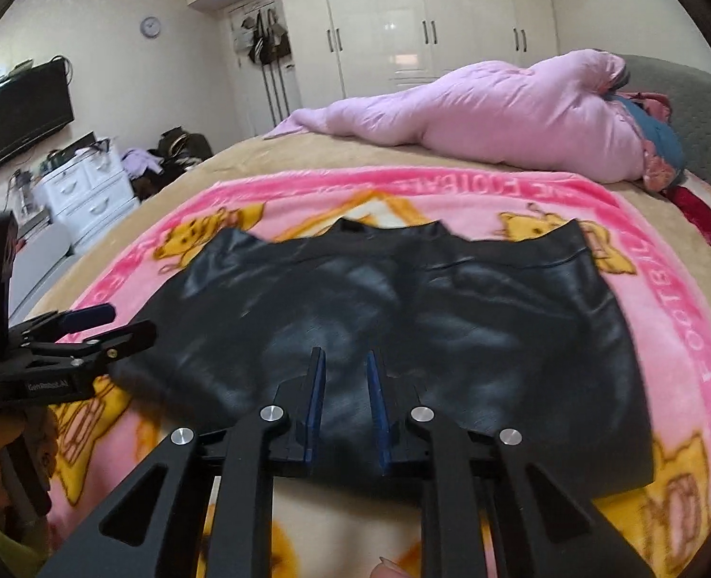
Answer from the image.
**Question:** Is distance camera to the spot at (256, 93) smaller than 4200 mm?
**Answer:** Yes.

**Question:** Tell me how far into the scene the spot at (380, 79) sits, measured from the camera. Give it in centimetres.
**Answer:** Its depth is about 200.8 cm.

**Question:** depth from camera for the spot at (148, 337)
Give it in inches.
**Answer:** Around 5.9 in.

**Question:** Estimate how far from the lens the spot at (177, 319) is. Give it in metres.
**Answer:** Maybe 0.247 m.

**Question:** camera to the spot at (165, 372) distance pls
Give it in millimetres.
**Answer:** 189 mm from the camera.

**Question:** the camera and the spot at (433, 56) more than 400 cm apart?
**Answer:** No.

